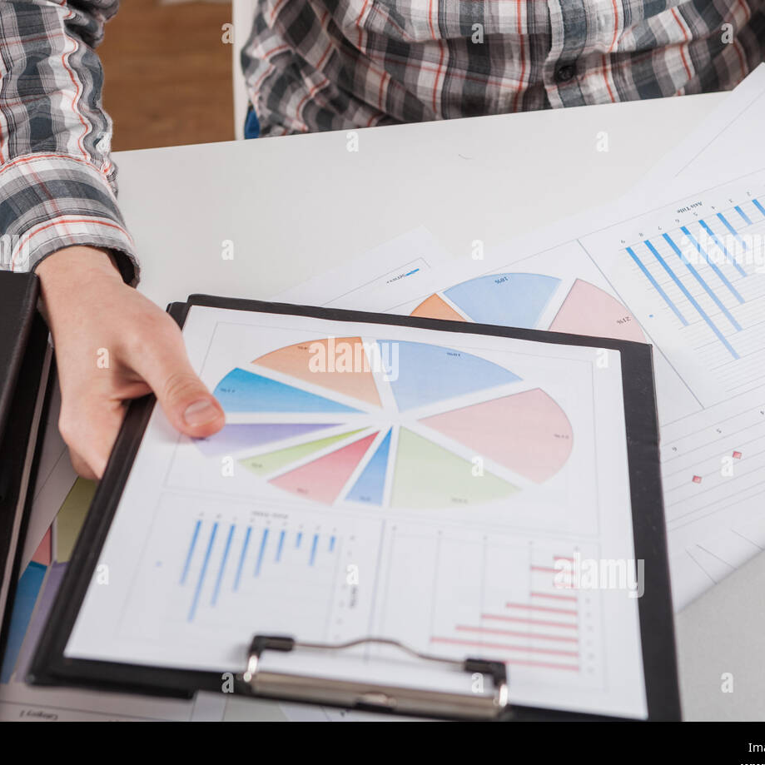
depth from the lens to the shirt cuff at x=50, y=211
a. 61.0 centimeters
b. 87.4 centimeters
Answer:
a
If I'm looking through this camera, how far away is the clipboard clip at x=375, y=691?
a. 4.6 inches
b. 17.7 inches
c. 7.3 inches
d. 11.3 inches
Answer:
b
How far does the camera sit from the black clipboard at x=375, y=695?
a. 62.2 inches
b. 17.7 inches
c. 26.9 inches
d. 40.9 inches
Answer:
b
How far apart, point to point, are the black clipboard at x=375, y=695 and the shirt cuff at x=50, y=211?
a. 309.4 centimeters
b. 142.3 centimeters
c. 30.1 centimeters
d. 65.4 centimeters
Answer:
c
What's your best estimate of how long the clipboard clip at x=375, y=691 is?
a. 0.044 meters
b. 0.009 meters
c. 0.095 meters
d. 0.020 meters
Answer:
c
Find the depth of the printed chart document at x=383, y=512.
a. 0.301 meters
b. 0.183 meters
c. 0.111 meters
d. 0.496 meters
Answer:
d
